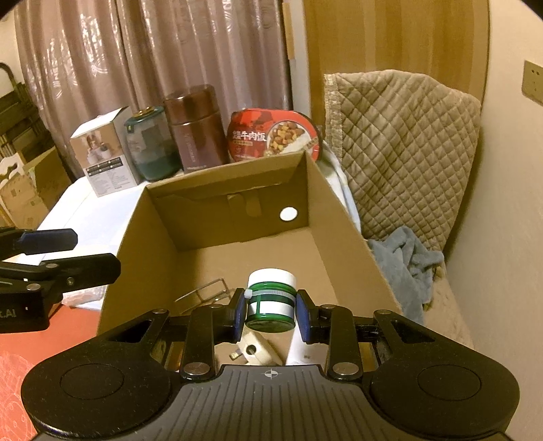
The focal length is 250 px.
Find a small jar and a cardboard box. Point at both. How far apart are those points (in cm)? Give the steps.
Small jar: pixel (270, 305), depth ≈ 12.2 cm
Cardboard box: pixel (98, 141), depth ≈ 45.4 cm
Gap in the image plane ≈ 46.4 cm
Depth gap = 45.4 - 12.2 = 33.2 cm
Distance = √(gap in the image plane² + depth gap²) = √(46.4² + 33.2²) = 57.1 cm
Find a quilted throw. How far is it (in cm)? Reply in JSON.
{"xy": [402, 133], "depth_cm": 48.5}
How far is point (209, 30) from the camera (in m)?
0.971
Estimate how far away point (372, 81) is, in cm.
42.6
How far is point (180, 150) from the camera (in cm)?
48.9
